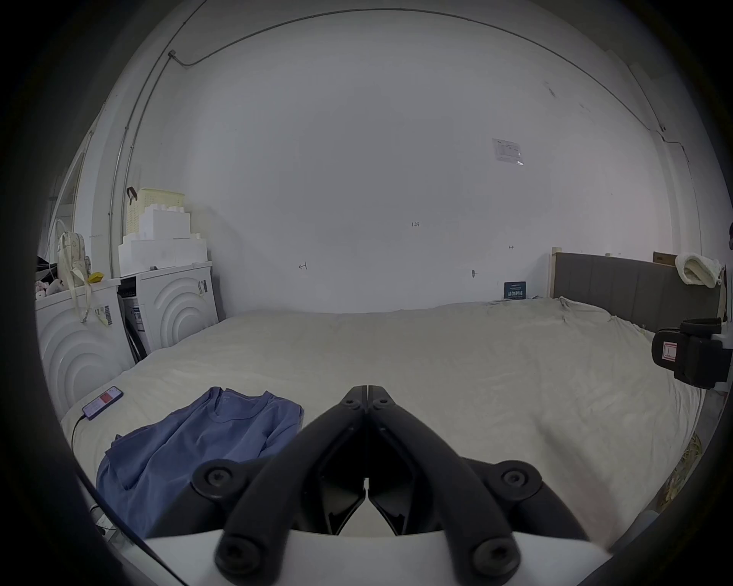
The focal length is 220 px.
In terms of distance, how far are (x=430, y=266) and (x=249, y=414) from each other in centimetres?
108.6

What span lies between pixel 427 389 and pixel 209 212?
1.631m

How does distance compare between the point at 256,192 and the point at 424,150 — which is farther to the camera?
the point at 256,192

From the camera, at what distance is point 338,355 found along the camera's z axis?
65.4cm

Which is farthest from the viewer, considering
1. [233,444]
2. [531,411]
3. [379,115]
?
[379,115]

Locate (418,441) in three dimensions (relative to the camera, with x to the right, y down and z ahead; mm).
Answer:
(18, 51, 62)

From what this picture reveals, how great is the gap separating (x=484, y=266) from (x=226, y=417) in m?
1.343

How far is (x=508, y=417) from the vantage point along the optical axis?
0.321m

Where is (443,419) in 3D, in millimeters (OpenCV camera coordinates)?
(148, 243, 356)

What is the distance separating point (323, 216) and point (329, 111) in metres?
0.707

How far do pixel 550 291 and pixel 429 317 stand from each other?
0.928m

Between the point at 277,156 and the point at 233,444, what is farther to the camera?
the point at 277,156

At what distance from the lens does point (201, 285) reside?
1019 mm

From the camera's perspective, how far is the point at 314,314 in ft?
3.718

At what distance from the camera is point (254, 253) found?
47.67 inches

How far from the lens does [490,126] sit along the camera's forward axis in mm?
970

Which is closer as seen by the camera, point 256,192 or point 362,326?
point 362,326

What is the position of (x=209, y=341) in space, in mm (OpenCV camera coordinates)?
(-642, 193, 716)

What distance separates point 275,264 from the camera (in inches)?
47.91

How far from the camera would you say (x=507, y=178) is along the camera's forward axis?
1.041m

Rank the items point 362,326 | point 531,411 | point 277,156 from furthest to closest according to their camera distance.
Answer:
point 277,156, point 362,326, point 531,411

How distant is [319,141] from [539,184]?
144.9cm

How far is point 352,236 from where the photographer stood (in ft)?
3.821
